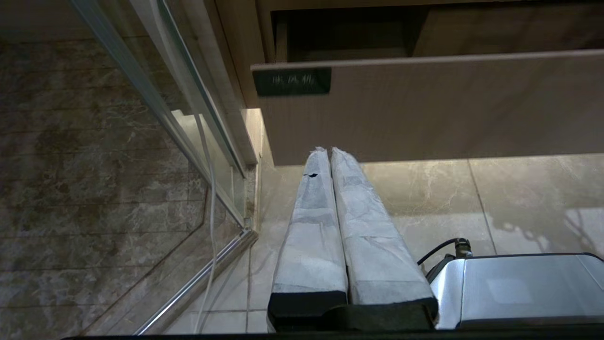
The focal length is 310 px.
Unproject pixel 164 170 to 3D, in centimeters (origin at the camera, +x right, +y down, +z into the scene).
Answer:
(-33.7, -1.6, 75.5)

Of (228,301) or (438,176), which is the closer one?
(228,301)

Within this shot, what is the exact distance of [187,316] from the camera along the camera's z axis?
24.37 inches

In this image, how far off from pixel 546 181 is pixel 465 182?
0.20 metres

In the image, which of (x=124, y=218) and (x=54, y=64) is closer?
(x=124, y=218)

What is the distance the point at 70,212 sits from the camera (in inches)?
27.62

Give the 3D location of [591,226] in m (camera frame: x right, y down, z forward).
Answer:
(0.667, 0.114, 0.682)

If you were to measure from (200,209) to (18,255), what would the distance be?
399 mm

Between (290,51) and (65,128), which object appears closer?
(290,51)

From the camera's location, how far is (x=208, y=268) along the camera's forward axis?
2.081 ft

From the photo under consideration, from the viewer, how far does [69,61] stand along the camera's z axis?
2.973ft

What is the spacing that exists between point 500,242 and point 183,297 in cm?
69.2

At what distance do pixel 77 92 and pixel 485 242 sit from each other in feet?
3.72

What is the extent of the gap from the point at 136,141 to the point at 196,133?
1.536ft

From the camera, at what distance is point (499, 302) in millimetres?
432

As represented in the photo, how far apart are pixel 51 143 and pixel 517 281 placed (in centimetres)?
106.0

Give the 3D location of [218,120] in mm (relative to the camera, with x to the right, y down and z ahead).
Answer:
(-143, -98, 532)

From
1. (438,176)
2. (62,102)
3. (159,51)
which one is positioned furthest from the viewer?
(62,102)

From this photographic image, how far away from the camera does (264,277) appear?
2.150 feet

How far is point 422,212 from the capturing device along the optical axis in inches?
27.60

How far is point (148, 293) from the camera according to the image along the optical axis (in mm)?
626

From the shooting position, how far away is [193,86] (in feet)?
1.35

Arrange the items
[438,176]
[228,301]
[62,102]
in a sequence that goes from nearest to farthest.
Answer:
[228,301], [438,176], [62,102]
